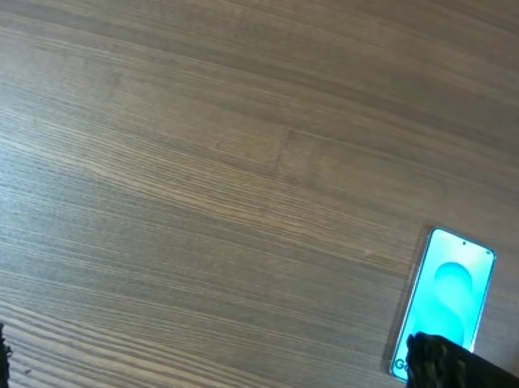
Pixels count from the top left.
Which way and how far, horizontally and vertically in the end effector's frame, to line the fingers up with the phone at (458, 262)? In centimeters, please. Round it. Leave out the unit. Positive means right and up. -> (+23, -16)
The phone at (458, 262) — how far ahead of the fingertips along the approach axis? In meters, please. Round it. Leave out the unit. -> 0.27
